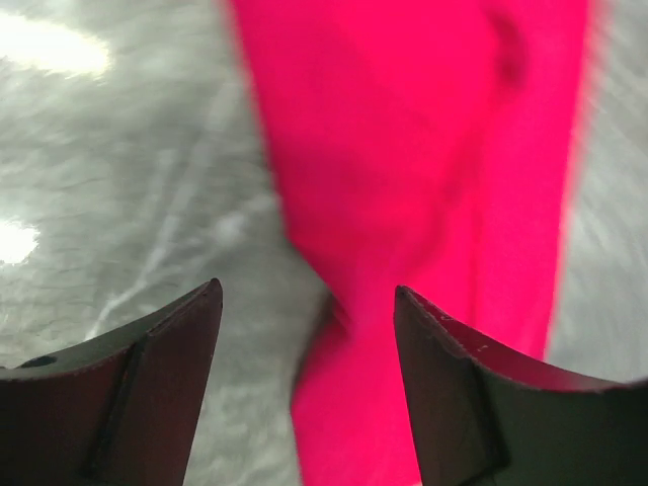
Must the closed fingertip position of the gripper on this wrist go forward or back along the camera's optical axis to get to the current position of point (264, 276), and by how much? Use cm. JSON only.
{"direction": "forward", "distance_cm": 6.6}

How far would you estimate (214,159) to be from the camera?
0.186m

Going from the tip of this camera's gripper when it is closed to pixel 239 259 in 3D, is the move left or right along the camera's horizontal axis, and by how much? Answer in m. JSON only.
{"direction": "left", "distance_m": 0.037}

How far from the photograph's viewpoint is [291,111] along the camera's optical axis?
0.627 feet

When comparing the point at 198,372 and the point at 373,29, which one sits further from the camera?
the point at 373,29

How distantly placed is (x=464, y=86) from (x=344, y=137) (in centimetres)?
8.7

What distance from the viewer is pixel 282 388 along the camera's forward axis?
0.243m

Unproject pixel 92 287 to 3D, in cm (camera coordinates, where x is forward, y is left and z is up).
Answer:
(17.7, 10.4, -1.9)

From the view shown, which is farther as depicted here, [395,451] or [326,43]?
[395,451]

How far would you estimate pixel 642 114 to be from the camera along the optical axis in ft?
1.108

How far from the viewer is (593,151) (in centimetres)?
32.0

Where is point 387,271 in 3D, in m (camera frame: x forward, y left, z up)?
(0.249, -0.041, -0.016)

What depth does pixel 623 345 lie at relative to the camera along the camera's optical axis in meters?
0.454

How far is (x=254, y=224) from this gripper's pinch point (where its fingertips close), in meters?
0.068

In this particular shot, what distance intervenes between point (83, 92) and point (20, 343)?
0.363 ft

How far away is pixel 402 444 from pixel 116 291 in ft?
0.788

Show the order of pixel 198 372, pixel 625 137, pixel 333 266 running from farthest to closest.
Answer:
pixel 625 137, pixel 333 266, pixel 198 372

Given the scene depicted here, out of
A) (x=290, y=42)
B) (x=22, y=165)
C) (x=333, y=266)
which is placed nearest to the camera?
(x=22, y=165)

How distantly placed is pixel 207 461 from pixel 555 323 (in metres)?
0.323

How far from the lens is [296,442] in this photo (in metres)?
0.260

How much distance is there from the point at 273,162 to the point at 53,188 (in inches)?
3.74

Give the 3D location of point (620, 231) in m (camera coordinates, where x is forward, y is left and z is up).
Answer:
(0.376, -0.286, 0.014)

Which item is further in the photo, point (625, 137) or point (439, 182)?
point (625, 137)

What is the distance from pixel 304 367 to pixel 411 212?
0.383 feet

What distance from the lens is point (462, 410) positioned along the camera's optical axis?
77 mm

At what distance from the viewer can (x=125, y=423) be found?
3.10 inches

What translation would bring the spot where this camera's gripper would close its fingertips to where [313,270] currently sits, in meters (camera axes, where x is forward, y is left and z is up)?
(0.080, -0.001, 0.003)
